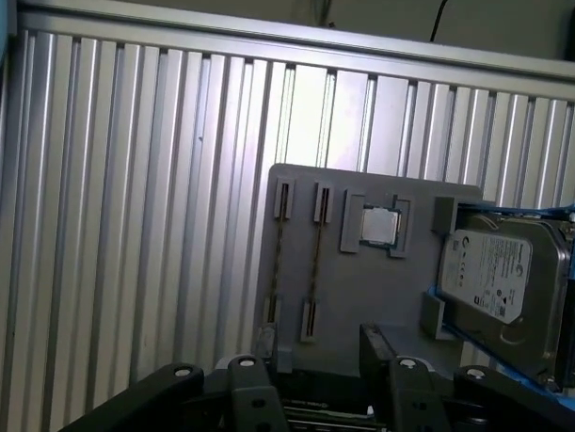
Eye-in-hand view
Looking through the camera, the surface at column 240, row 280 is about 36 cm away.
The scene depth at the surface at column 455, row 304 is 31 cm.
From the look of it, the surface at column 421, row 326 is 36 cm from the camera.
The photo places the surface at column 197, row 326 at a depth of 36 cm.
